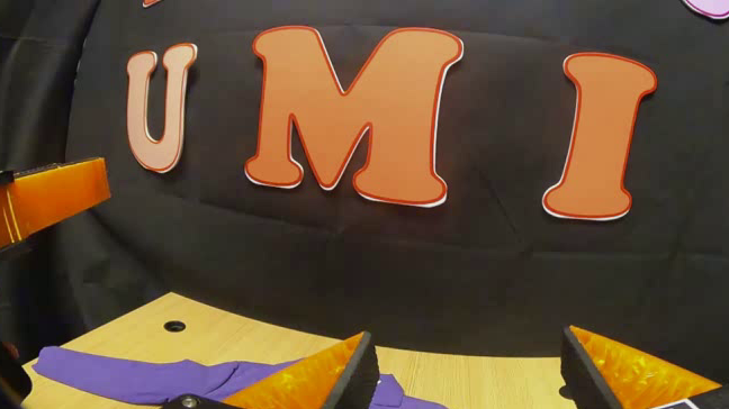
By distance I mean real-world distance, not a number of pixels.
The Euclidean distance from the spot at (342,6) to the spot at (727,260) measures 87.9 cm.
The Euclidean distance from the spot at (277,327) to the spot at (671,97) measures 94.0 cm.
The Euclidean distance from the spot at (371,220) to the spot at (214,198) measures 33.1 cm.
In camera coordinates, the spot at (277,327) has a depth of 78.6 cm.
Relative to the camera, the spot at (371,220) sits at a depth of 59.0 cm.
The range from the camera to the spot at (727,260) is 41.1 cm.
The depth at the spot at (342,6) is 50.6 cm.
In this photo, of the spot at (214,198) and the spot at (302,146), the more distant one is the spot at (214,198).
